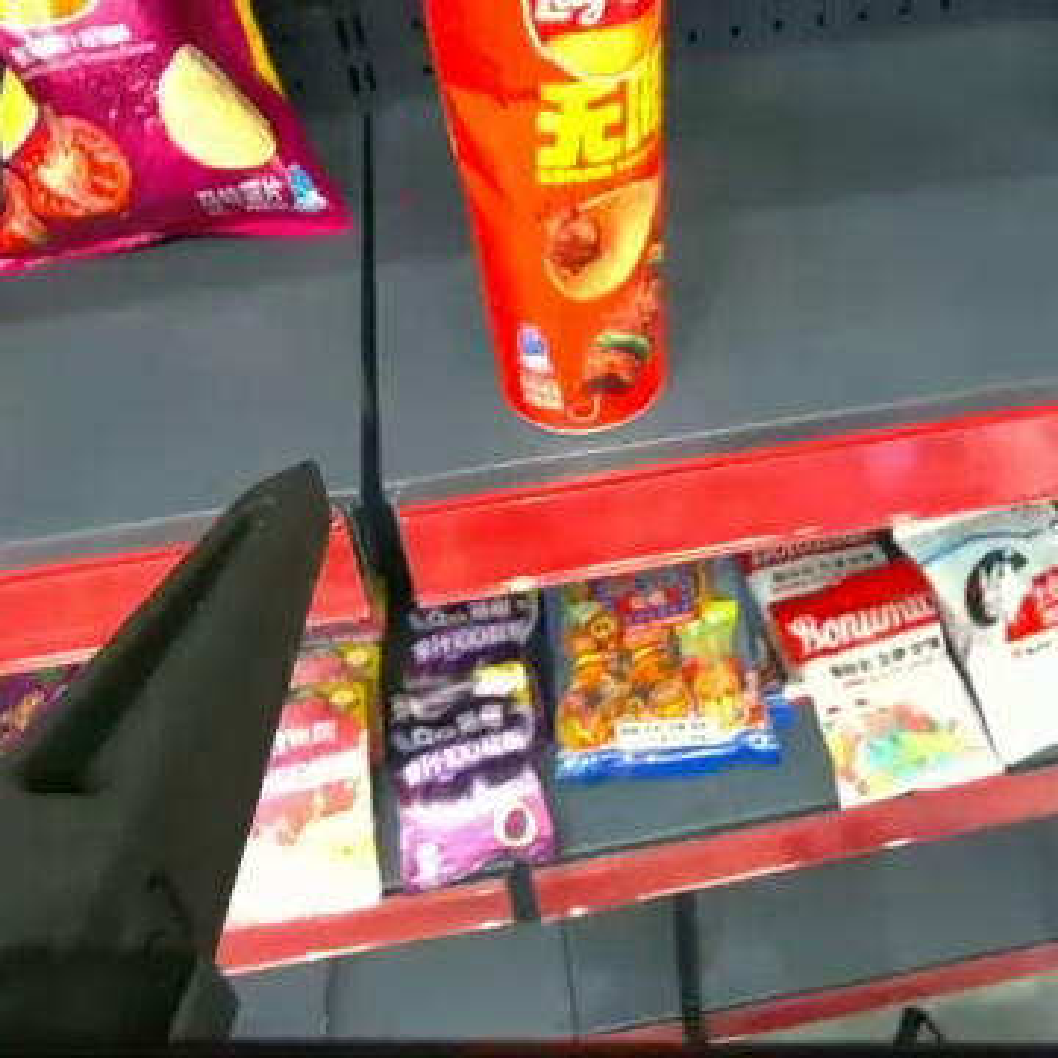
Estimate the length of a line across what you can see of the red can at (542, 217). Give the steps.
Real span ≈ 6.1 cm
Endpoints: (471, 217), (662, 217)
Span in the image = 662 − 471 = 191 px
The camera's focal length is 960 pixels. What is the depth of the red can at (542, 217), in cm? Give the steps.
Distance from the camera = focal length × real span / span in the image = 960 × 6.1 / 191 = 30.7 cm
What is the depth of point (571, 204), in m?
0.288
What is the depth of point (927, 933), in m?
1.036
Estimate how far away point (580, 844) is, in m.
0.684
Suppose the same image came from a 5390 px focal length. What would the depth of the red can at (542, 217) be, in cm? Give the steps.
Distance from the camera = focal length × real span / span in the image = 5390 × 6.1 / 191 = 172.1 cm
